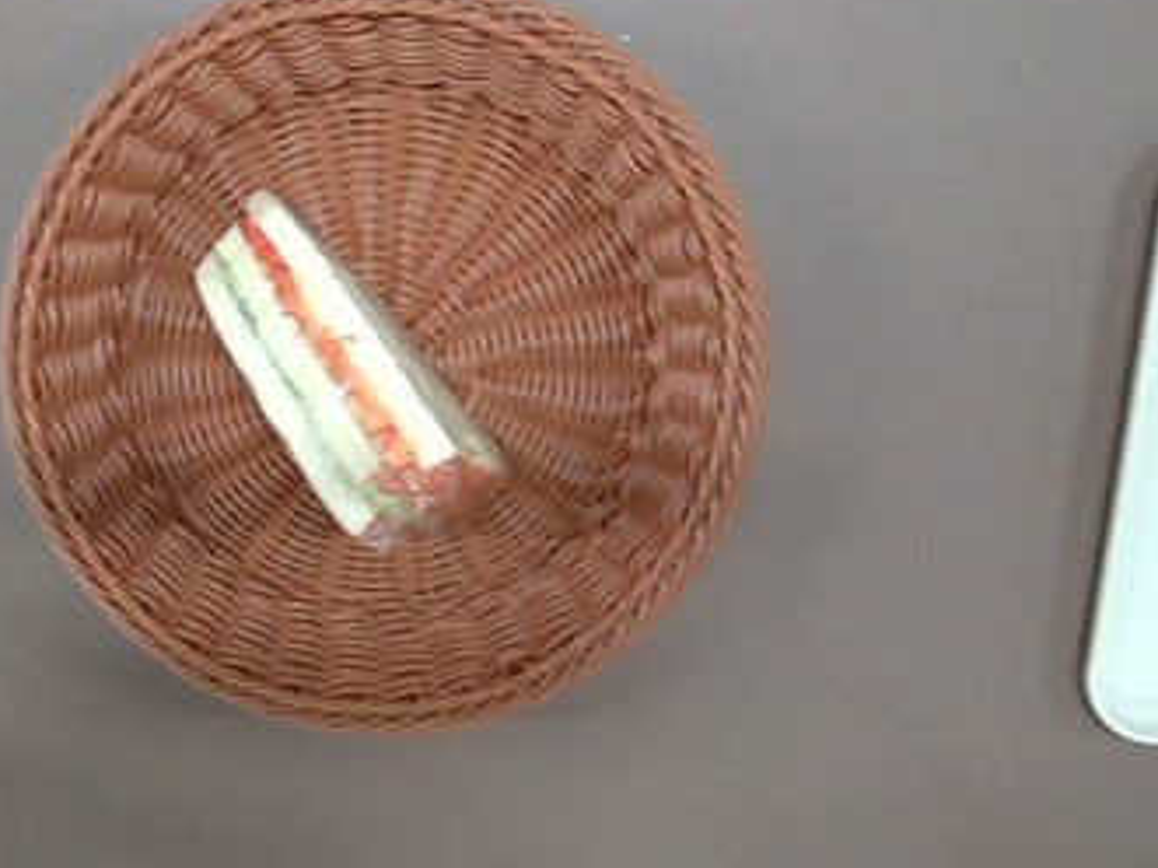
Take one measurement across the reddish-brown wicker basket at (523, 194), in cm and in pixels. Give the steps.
True size ≈ 29.3 cm
Edges: (1, 348), (764, 348)
Size in the image = 764 − 1 = 763 px
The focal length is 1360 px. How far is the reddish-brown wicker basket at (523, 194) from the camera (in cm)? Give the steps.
Distance from the camera = focal length × true size / size in the image = 1360 × 29.3 / 763 = 52.2 cm
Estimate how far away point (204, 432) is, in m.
0.578
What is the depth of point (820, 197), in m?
0.559
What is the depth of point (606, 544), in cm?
56.6
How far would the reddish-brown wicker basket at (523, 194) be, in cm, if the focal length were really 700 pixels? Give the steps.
Distance from the camera = focal length × true size / size in the image = 700 × 29.3 / 763 = 26.9 cm
